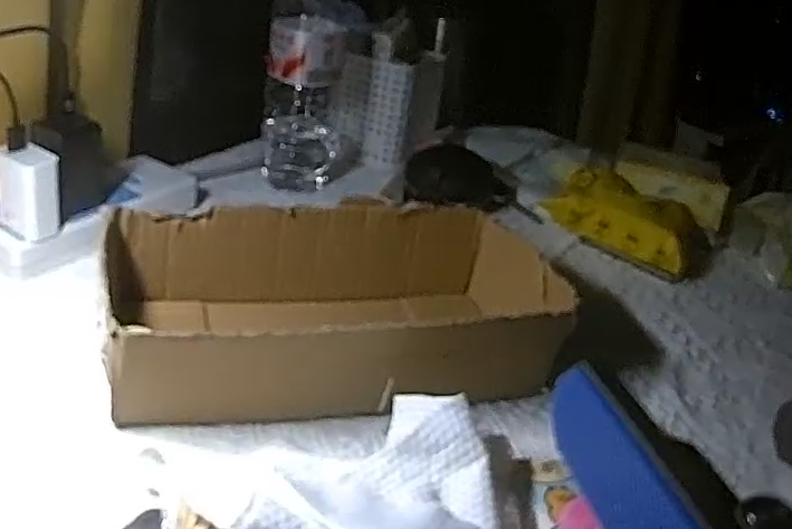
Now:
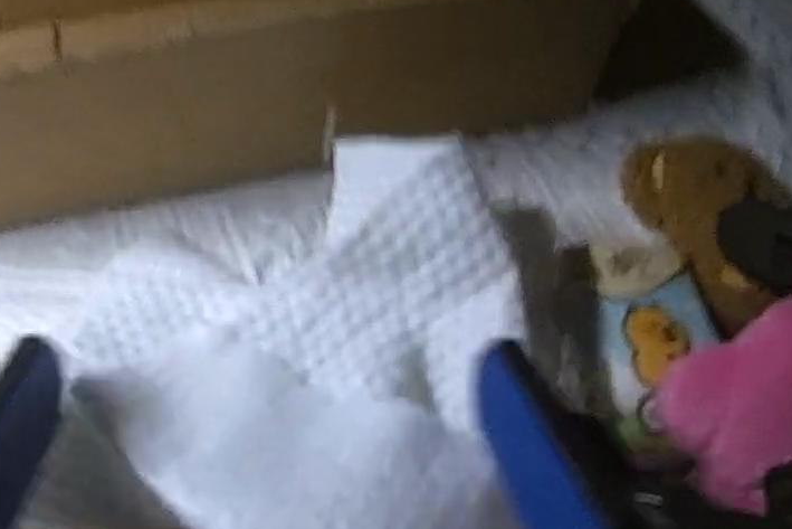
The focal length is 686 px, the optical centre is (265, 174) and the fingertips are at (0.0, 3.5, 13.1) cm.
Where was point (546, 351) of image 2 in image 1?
[500, 494]
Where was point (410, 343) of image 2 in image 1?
[433, 488]
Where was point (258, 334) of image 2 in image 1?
[359, 478]
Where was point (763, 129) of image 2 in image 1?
[664, 401]
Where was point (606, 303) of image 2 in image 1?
[536, 485]
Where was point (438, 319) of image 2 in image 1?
[447, 477]
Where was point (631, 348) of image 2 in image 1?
[548, 505]
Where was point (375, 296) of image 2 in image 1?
[417, 465]
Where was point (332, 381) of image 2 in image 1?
[395, 499]
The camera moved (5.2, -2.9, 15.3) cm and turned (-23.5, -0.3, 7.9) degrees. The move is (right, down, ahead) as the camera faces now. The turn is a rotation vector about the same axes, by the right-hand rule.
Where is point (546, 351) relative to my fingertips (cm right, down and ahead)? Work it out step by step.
In image 1: (500, 494)
Lens distortion: too large to triangulate
Depth by eye ~ 13.2 cm
Right of the camera ~ 5.9 cm
Down from the camera ~ 3.7 cm
From the fingertips = (right, down, depth) - fingertips = (5.9, 3.7, 13.2) - (0.0, 3.5, 13.1) = (5.9, 0.2, 0.1) cm
Would the fingertips close on that exact spot? no
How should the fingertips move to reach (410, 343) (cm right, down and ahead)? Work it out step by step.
In image 1: (433, 488)
Lens distortion: too large to triangulate
Depth by eye ~ 14.1 cm
Right of the camera ~ 3.1 cm
Down from the camera ~ 3.6 cm
From the fingertips = (right, down, depth) - fingertips = (3.1, 3.6, 14.1) - (0.0, 3.5, 13.1) = (3.1, 0.1, 1.0) cm
Would the fingertips close on that exact spot? maybe
